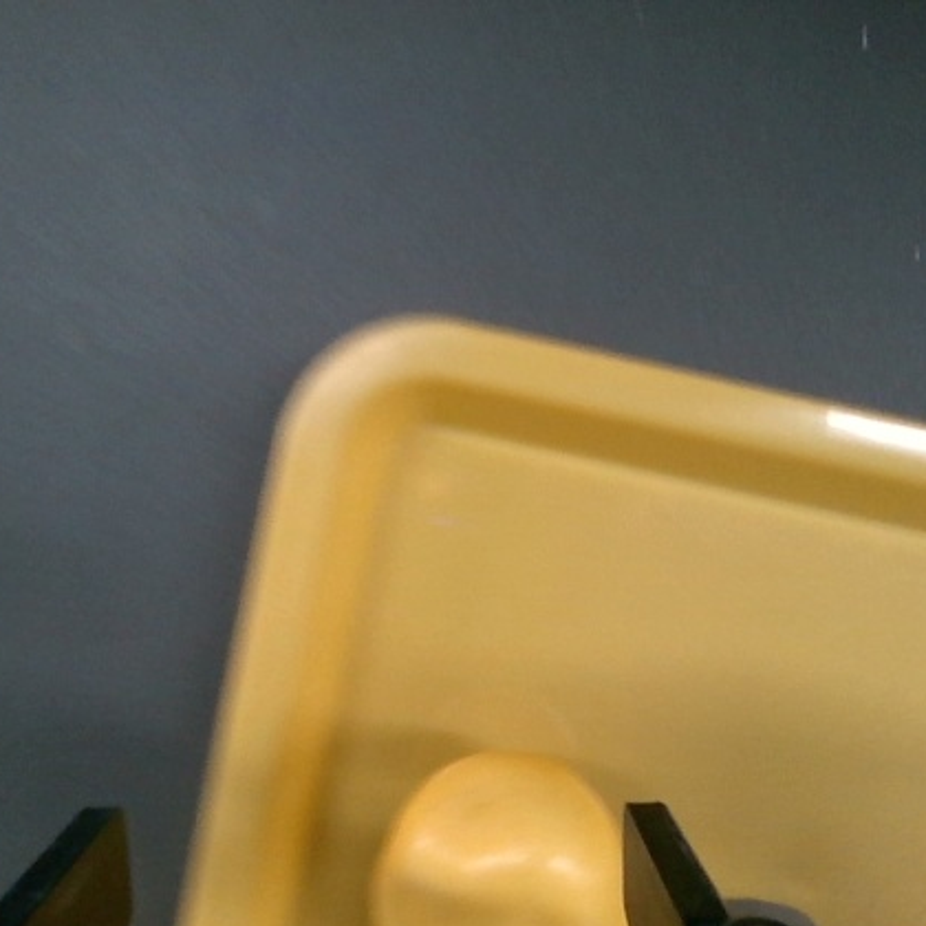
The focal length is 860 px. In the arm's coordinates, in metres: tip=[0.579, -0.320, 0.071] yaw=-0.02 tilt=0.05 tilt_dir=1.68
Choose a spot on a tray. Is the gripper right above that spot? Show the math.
Tray: at (834, 629)
Spot straight below the gripper: (398, 751)
Error right in the image ~ 0.122 m
Error up in the image ~ 0.032 m
Image right, in the arm's axes = (cos(yaw), sin(yaw)) = (cos(-0.02), sin(-0.02)) = (1.000, -0.020)
Image up, in the arm's axes = (-sin(yaw), cos(yaw)) = (0.020, 1.000)
Move = error right * image right + error up * image up = 0.122 * (1.000, -0.020) + 0.032 * (0.020, 1.000) = (0.123, 0.030) m
New position = tip + move = (0.579, -0.320) + (0.123, 0.030) = (0.702, -0.290) m
Length of the move = sqrt(0.123**2 + 0.030**2) = 0.127 m
Lined up (within 0.02 m)? 0.127 >= 0.02, so no
